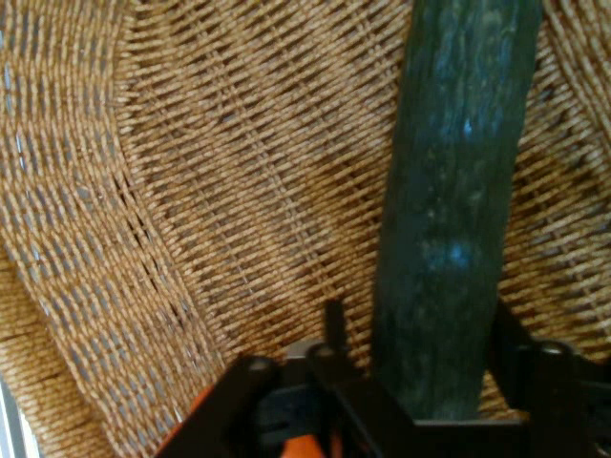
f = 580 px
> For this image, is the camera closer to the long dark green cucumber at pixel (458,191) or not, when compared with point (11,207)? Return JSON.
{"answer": true}
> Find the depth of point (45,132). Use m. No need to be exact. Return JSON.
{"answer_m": 0.24}
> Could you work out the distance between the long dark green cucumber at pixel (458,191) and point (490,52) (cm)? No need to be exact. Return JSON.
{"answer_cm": 4}
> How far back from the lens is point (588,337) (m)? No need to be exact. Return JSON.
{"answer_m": 0.21}
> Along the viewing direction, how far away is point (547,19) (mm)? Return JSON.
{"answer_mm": 193}
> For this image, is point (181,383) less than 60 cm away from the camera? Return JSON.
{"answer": true}
